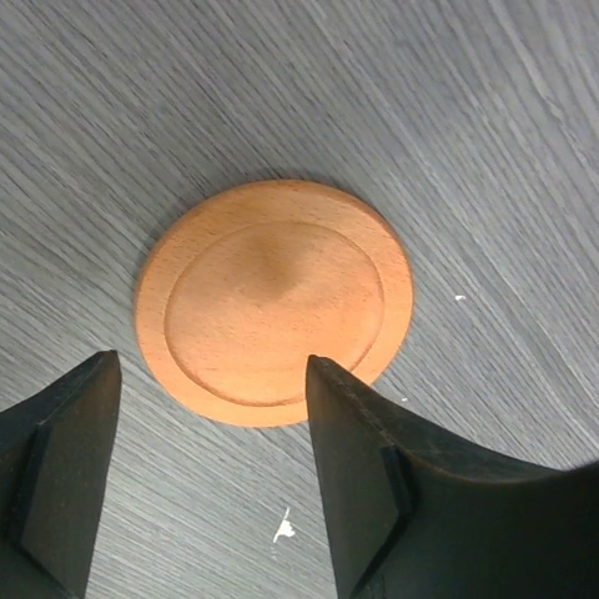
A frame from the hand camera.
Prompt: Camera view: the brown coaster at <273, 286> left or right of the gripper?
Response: My answer: right.

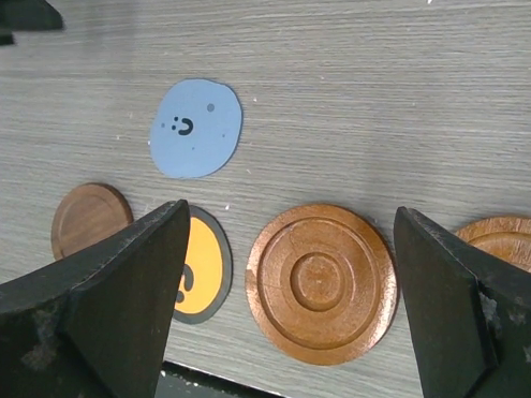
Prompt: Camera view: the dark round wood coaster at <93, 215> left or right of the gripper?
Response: My answer: left.

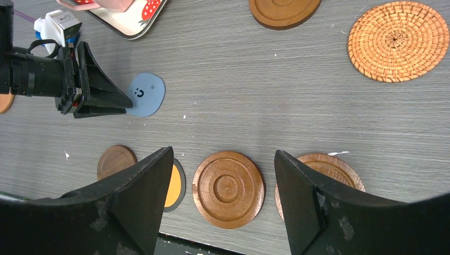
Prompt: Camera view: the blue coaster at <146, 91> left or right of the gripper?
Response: My answer: left.

